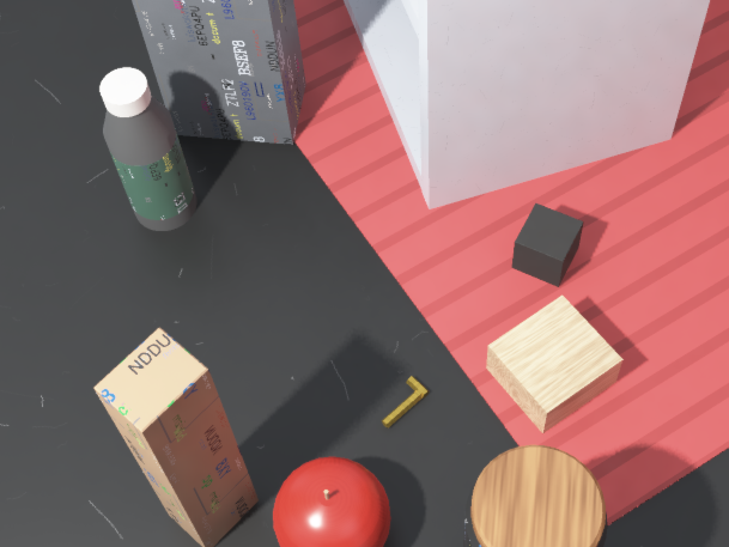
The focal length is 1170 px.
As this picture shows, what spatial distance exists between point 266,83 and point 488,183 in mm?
172

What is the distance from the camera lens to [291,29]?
0.822 meters

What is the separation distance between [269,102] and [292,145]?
0.052 meters

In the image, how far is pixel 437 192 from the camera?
81.9 centimetres

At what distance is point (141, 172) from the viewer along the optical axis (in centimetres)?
77.8

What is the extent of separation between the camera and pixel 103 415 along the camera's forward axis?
76.9cm

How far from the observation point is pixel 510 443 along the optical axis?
0.744 meters

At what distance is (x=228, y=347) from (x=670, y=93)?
1.146 ft

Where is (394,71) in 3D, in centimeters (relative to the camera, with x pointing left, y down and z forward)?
(-2.3, -15.2, 88.0)

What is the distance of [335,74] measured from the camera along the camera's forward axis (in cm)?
90.3

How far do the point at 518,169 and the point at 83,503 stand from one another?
37.1 cm

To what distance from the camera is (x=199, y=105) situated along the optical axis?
2.772 ft

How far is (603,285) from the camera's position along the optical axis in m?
0.797

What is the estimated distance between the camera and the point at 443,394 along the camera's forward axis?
76.4cm

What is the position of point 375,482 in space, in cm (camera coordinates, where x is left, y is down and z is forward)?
(-0.6, 12.2, 68.4)

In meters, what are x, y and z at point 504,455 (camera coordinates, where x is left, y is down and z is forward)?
(-0.073, 0.095, 0.615)

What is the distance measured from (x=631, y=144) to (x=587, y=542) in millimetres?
351
